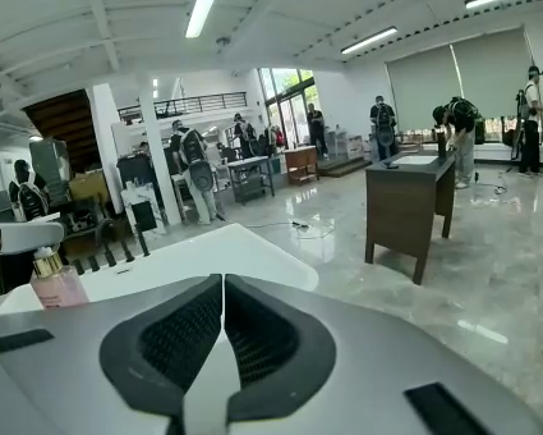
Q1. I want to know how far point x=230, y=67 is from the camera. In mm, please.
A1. 2896 millimeters

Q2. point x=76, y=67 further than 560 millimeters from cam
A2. yep

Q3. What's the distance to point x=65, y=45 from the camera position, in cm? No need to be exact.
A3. 90 centimeters

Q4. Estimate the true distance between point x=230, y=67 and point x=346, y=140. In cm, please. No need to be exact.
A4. 361 centimeters

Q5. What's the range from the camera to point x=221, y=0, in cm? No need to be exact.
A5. 138 centimeters

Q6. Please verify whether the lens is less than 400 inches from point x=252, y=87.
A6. yep

